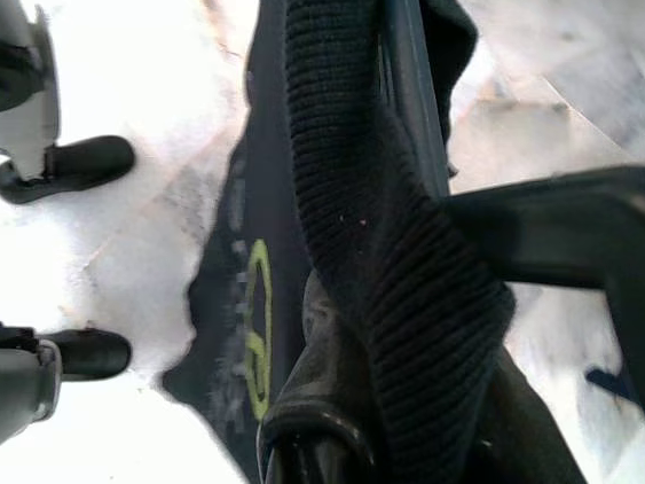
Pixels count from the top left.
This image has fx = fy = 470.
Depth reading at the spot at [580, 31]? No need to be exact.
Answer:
~95 centimeters
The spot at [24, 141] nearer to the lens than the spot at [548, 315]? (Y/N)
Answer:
Y
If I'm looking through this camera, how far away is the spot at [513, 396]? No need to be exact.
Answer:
~6 centimeters
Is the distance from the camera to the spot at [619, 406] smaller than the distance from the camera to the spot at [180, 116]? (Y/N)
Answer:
N
